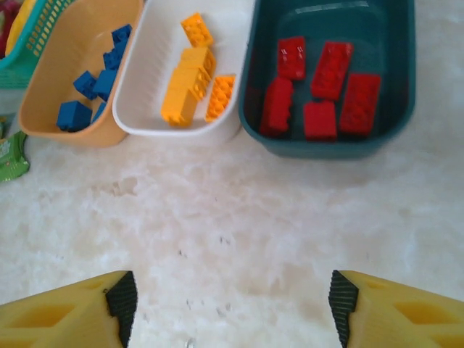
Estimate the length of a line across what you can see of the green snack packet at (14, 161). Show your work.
Physical span: about 7.6 cm
Edges: (14, 133), (14, 178)
Span in pixels = 178 - 133 = 45 px
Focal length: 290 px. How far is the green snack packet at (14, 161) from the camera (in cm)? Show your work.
Depth = focal length * physical span / span in pixels = 290 * 7.6 / 45 = 49.0 cm
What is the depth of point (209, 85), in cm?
39.6
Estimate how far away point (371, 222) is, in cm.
28.7
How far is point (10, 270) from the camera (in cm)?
40.2
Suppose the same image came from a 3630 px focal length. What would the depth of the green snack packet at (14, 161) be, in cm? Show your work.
Depth = focal length * physical span / span in pixels = 3630 * 7.6 / 45 = 613.1 cm
